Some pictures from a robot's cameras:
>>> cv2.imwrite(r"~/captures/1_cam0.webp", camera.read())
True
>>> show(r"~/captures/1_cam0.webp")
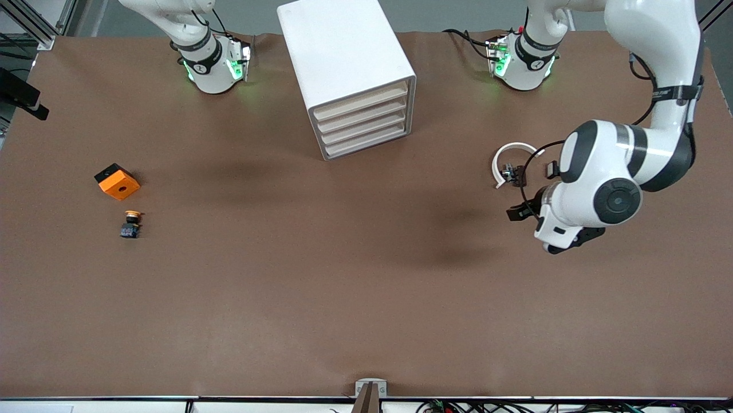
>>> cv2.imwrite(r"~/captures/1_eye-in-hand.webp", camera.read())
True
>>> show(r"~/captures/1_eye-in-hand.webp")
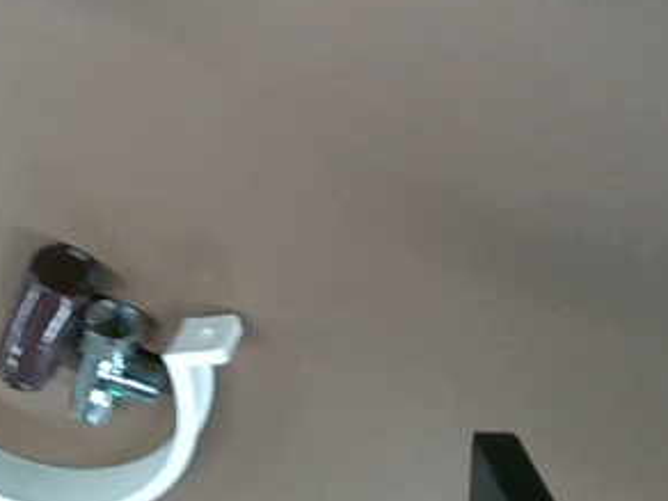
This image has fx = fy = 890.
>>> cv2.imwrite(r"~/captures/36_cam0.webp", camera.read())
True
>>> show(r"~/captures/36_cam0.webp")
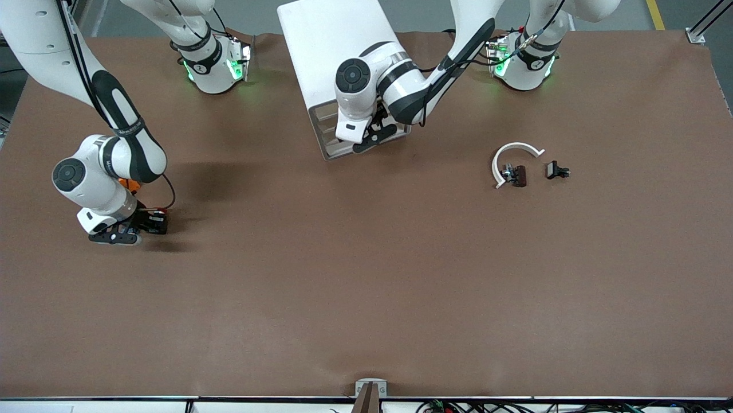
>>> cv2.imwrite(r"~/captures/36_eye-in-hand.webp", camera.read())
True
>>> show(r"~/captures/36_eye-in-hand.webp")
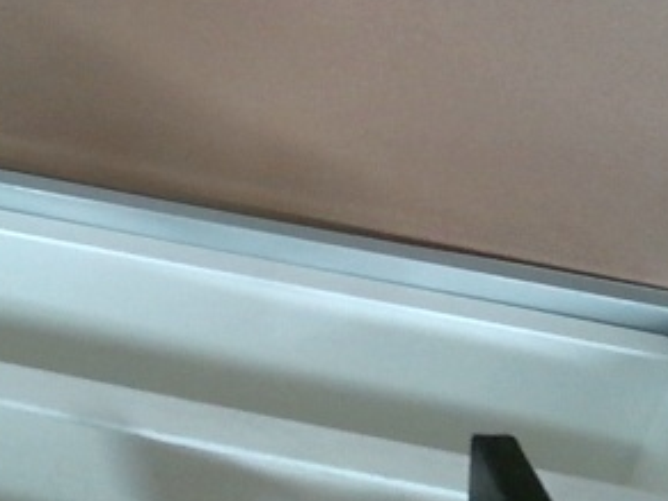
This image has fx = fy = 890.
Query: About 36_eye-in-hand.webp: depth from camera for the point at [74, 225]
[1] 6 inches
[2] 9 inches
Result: 2
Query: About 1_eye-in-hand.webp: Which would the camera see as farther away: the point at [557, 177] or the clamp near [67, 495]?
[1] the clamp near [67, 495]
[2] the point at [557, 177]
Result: 1
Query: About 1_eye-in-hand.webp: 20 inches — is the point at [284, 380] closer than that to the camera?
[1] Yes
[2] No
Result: 1
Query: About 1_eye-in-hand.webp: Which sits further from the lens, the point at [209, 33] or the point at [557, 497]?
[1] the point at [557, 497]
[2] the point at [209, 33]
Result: 1
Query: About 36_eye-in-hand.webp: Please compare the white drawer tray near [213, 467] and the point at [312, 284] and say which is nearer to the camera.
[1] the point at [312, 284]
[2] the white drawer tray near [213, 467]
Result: 2
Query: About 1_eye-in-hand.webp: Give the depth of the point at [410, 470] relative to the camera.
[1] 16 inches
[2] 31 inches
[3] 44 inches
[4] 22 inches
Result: 1
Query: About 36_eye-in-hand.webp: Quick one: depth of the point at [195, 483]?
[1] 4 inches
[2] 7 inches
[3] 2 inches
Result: 2
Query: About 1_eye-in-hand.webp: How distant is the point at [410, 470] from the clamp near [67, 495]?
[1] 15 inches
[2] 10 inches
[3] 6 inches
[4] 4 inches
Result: 3
